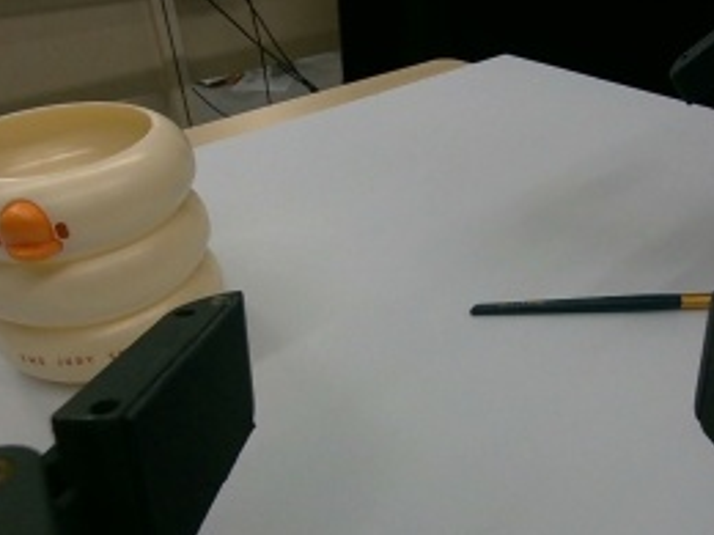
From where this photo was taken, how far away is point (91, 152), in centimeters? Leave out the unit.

30.4

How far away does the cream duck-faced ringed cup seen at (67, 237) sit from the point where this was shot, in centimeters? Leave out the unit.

22.8

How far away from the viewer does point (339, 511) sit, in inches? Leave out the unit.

8.3

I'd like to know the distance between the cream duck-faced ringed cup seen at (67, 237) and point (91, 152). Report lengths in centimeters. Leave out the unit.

9.1

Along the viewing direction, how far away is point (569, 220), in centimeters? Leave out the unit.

37.1

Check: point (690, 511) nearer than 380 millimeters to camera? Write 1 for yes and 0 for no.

1

